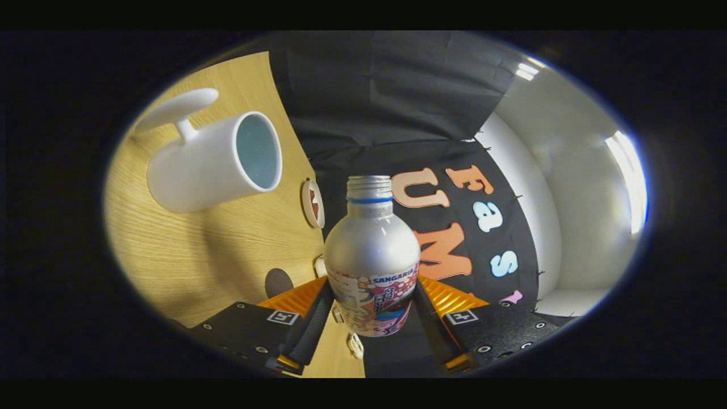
Which one is farther, camera-wise: the silver bottle at pixel column 372, row 249 or the surface at column 337, row 140?
a) the silver bottle at pixel column 372, row 249
b) the surface at column 337, row 140
=> b
Depth reading at the surface at column 321, row 153?
a) 97cm
b) 53cm
c) 176cm
=> a
What distance separates the surface at column 435, row 240 from the camera?
a) 86cm
b) 147cm
=> a
Farther one, the surface at column 274, row 316 or the surface at column 430, row 217?
a) the surface at column 430, row 217
b) the surface at column 274, row 316
=> a
How far is the surface at column 488, row 258 from where the picture was taken?
a) 143cm
b) 81cm
=> b
Please determine how far apart the silver bottle at pixel column 372, row 249 and the surface at column 337, row 140 are.
a) 200cm
b) 137cm
c) 93cm
d) 293cm
=> c
The surface at column 357, row 137 is how far from the camera?
a) 54cm
b) 153cm
c) 32cm
d) 91cm
=> d
